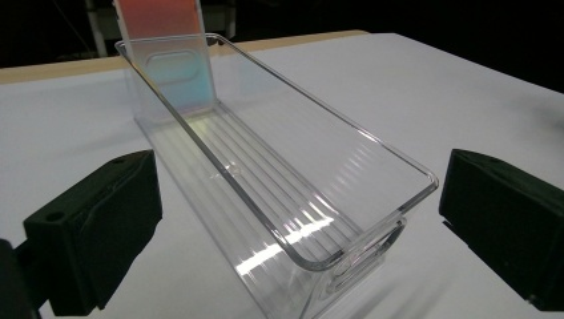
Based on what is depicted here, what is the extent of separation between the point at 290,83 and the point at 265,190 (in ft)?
0.29

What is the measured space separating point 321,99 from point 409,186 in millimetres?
229

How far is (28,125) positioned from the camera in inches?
10.26

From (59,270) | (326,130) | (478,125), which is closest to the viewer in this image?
(59,270)

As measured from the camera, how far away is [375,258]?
0.17 metres

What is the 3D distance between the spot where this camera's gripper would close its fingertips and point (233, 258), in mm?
103

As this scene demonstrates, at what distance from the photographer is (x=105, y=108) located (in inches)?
11.73

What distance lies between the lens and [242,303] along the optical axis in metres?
0.17

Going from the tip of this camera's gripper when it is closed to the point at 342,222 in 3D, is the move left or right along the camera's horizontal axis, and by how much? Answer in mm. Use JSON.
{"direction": "right", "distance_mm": 37}

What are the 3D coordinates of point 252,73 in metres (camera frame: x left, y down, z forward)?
(0.027, -0.080, 0.267)

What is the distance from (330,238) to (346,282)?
54mm

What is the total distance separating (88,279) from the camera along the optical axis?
0.06 metres

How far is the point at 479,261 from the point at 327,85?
0.28m

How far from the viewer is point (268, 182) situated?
243 mm

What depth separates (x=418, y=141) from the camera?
327 millimetres

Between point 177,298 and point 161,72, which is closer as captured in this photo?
point 177,298

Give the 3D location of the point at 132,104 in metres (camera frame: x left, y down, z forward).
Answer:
(0.145, -0.054, 0.280)

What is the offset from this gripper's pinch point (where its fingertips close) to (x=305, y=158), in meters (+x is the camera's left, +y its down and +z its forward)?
(-0.010, -0.003, 0.136)

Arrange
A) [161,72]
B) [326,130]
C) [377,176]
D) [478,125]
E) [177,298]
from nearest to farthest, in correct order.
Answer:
[177,298] < [377,176] < [326,130] < [161,72] < [478,125]

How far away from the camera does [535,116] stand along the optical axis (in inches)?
16.59

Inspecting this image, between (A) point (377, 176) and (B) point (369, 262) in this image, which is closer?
(B) point (369, 262)

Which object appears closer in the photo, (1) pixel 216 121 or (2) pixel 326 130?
(2) pixel 326 130

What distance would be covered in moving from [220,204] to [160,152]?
0.08 meters

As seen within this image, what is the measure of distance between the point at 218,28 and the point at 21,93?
1.68 meters

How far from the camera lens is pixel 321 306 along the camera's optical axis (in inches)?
6.46

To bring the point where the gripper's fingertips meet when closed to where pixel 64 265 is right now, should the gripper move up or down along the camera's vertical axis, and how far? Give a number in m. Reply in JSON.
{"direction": "down", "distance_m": 0.019}

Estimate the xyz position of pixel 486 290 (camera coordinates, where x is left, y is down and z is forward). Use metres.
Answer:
(-0.137, 0.087, 0.191)
